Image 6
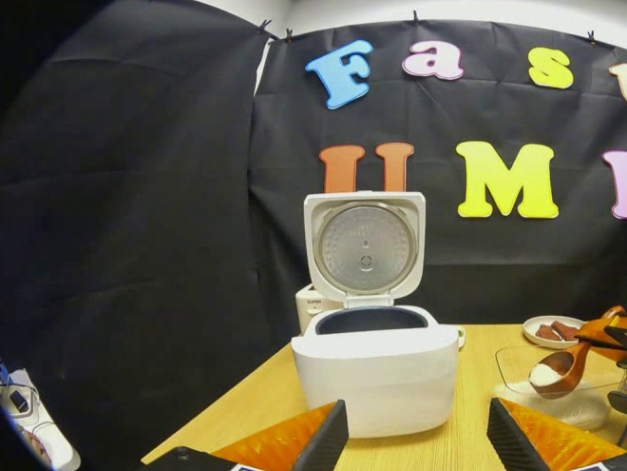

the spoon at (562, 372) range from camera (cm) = 24.1
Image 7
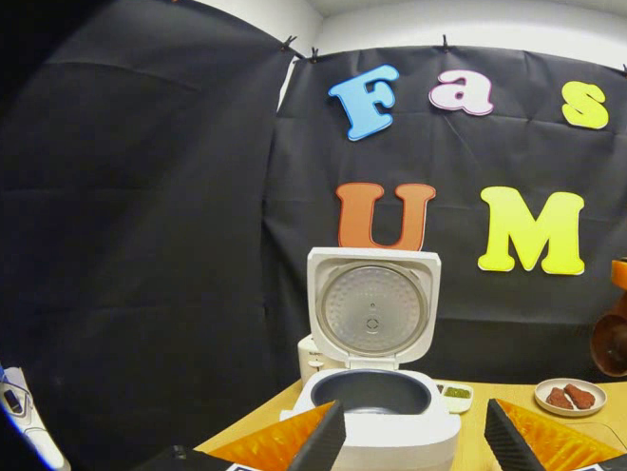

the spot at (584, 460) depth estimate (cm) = 4.0
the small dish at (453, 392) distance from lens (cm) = 60.0
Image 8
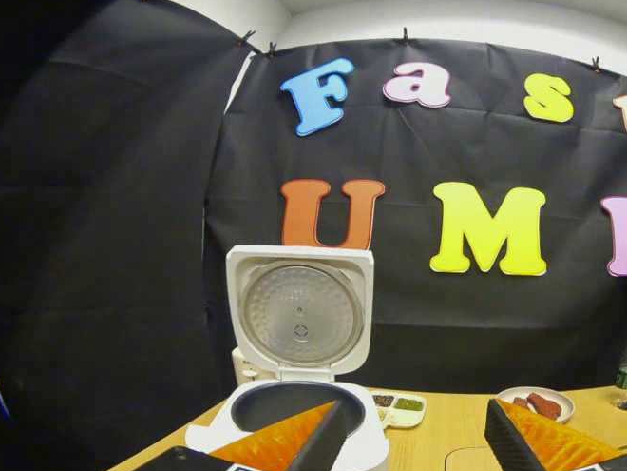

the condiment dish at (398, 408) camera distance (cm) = 56.3
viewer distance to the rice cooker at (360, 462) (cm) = 20.8
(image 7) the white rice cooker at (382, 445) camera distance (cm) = 24.3
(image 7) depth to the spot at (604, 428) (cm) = 27.0
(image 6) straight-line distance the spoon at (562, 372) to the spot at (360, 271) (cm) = 39.7
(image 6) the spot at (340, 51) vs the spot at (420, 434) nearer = spot at (420, 434)
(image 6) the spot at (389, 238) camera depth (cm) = 53.5
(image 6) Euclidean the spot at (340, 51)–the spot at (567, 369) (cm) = 134.5
